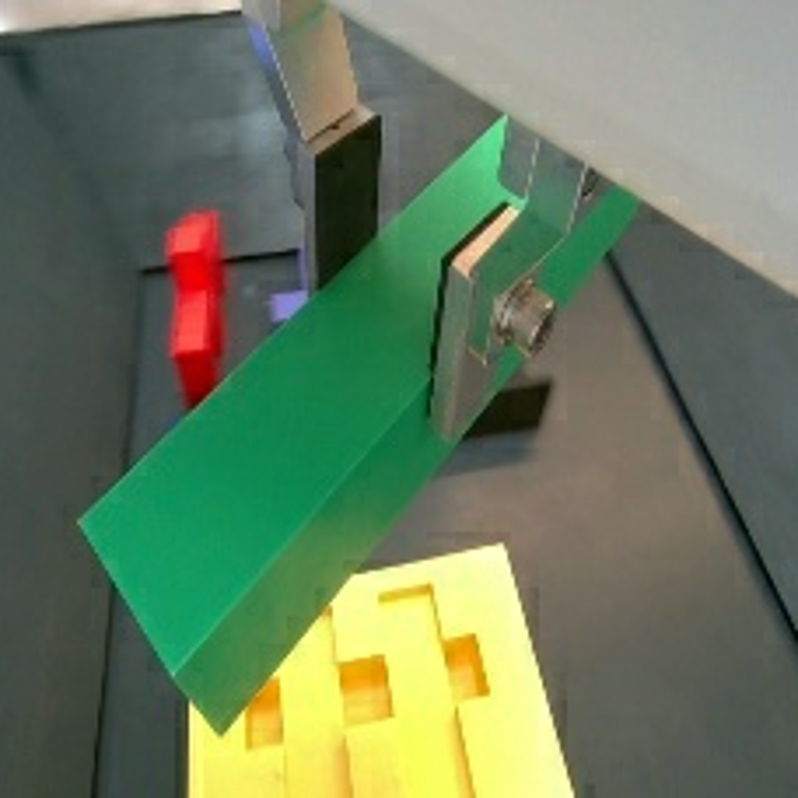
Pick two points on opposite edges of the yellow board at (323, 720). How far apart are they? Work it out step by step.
Actual span: about 22.9 cm
Edge pixels: (190, 720), (551, 720)
Span in the image = 551 - 190 = 361 px
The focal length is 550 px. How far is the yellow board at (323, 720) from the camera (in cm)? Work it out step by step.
Distance from the camera = focal length * actual span / span in the image = 550 * 22.9 / 361 = 34.9 cm
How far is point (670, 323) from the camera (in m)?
0.584
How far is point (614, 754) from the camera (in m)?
0.389
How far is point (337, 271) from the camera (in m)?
0.164
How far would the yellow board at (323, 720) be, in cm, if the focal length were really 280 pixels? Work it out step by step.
Distance from the camera = focal length * actual span / span in the image = 280 * 22.9 / 361 = 17.8 cm
